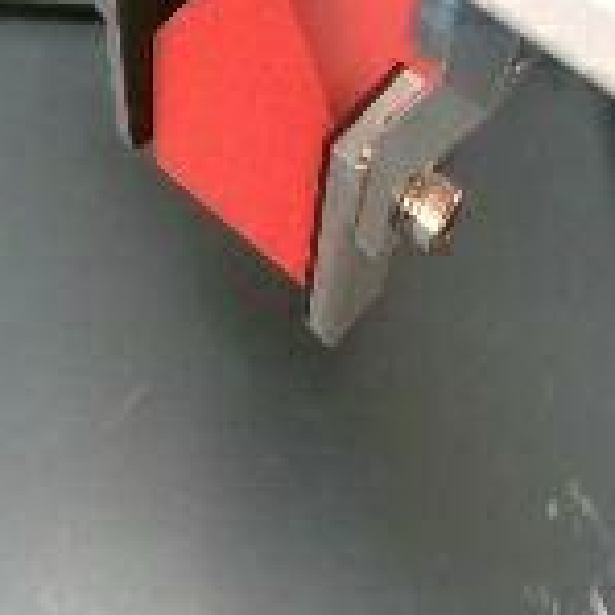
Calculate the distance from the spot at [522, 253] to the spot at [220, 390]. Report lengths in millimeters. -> about 113 millimeters
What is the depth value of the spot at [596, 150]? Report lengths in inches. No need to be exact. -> about 10 inches
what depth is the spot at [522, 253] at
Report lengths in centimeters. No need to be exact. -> about 24 centimeters
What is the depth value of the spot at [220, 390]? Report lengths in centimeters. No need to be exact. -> about 20 centimeters
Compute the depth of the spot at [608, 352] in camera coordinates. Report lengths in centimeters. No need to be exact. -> about 22 centimeters
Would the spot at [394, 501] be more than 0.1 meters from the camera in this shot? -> yes
